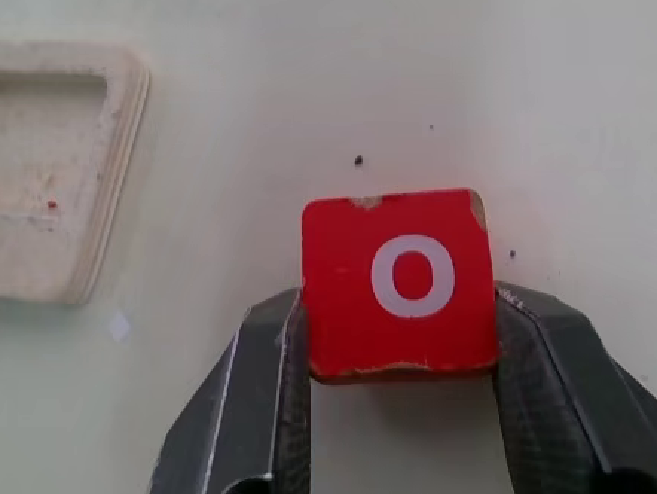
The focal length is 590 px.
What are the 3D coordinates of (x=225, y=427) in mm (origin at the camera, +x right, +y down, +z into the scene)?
(-11, 20, 64)

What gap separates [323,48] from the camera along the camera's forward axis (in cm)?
12.6

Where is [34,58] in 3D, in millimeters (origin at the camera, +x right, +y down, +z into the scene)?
(-69, -44, 140)

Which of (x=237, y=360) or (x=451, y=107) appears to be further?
(x=451, y=107)

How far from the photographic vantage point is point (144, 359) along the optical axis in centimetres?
11.6

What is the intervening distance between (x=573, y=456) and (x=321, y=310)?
45 millimetres

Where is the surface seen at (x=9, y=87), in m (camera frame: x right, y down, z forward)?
(-0.075, -0.038, 0.141)

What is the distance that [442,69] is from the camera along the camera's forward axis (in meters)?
0.118

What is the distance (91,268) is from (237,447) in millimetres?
74

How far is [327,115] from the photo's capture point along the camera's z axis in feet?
0.399

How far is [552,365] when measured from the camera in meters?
0.068

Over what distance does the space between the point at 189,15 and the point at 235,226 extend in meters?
0.053

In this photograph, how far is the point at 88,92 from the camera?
0.135 m

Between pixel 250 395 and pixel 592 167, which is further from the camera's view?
pixel 592 167

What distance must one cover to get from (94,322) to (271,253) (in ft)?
0.129

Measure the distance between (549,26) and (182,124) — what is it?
0.254ft

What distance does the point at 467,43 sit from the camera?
11.8cm

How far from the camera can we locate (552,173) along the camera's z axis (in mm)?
108

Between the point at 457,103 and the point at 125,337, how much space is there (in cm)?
8.0

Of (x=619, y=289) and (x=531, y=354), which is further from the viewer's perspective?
(x=619, y=289)

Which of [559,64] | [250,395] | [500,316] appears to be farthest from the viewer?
[559,64]

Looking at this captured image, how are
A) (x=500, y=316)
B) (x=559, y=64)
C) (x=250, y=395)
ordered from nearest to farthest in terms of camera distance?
(x=250, y=395)
(x=500, y=316)
(x=559, y=64)

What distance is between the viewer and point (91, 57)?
0.448 feet
